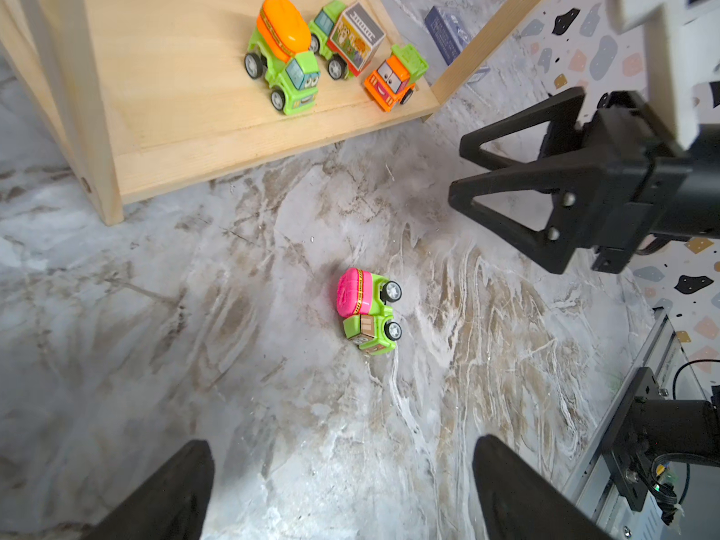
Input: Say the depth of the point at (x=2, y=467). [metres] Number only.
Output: 0.102
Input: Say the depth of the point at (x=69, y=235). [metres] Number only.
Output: 0.135
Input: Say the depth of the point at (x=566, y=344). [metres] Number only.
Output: 0.361
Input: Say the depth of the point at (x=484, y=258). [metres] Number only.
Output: 0.319
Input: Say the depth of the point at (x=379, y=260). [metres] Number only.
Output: 0.238
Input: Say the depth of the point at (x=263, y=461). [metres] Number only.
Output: 0.151
